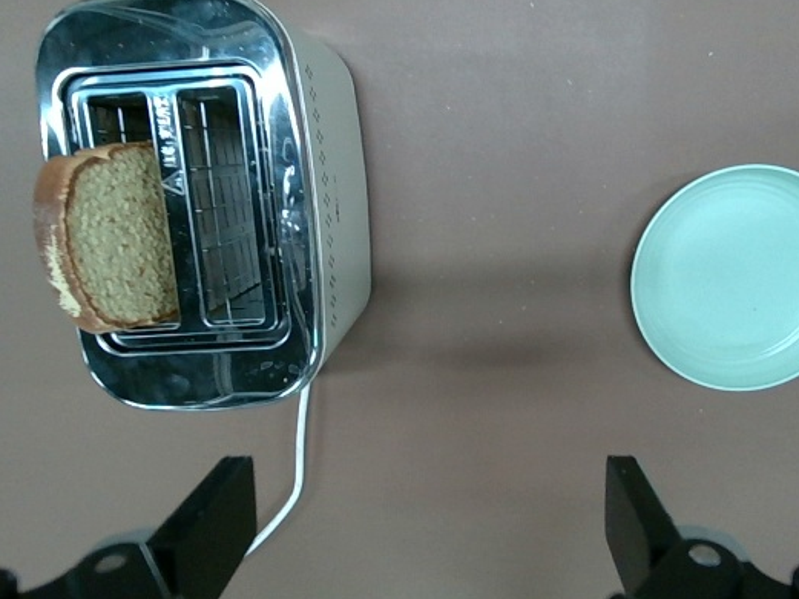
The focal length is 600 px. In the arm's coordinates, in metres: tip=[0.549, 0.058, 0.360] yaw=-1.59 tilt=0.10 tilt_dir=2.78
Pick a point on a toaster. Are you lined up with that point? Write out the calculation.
Toaster: at (244, 106)
Where the gripper would land: (472, 237)
Error right in the image: about -0.120 m
Error up in the image: about 0.109 m
Image right, in the arm's axes = (cos(yaw), sin(yaw)) = (cos(-1.59), sin(-1.59)) = (-0.019, -1.000)
Image up, in the arm's axes = (-sin(yaw), cos(yaw)) = (1.000, -0.019)
Move = error right * image right + error up * image up = -0.120 * (-0.019, -1.000) + 0.109 * (1.000, -0.019) = (0.111, 0.118) m
Goal = tip + move = (0.549, 0.058) + (0.111, 0.118) = (0.660, 0.176) m
Length of the move = sqrt(0.111^2 + 0.118^2) = 0.162 m
Lined up (within 0.02 m)? 0.162 >= 0.02, so no
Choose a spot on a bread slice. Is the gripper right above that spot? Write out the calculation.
Bread slice: at (101, 222)
Where the gripper would land: (472, 237)
Error right in the image: about -0.194 m
Error up in the image: about 0.047 m
Image right, in the arm's axes = (cos(yaw), sin(yaw)) = (cos(-1.59), sin(-1.59)) = (-0.019, -1.000)
Image up, in the arm's axes = (-sin(yaw), cos(yaw)) = (1.000, -0.019)
Move = error right * image right + error up * image up = -0.194 * (-0.019, -1.000) + 0.047 * (1.000, -0.019) = (0.051, 0.193) m
Goal = tip + move = (0.549, 0.058) + (0.051, 0.193) = (0.600, 0.251) m
Length of the move = sqrt(0.051^2 + 0.193^2) = 0.200 m
Lined up (within 0.02 m)? 0.200 >= 0.02, so no
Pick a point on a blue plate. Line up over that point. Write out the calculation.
Blue plate: at (749, 261)
Where the gripper would land: (472, 237)
Error right in the image: about 0.244 m
Error up in the image: about -0.024 m
Image right, in the arm's axes = (cos(yaw), sin(yaw)) = (cos(-1.59), sin(-1.59)) = (-0.019, -1.000)
Image up, in the arm's axes = (-sin(yaw), cos(yaw)) = (1.000, -0.019)
Move = error right * image right + error up * image up = 0.244 * (-0.019, -1.000) + (-0.024) * (1.000, -0.019) = (-0.029, -0.244) m
Goal = tip + move = (0.549, 0.058) + (-0.029, -0.244) = (0.520, -0.186) m
Length of the move = sqrt((-0.029)^2 + (-0.244)^2) = 0.246 m
Lined up to begin with (within 0.02 m)? 0.246 >= 0.02, so no
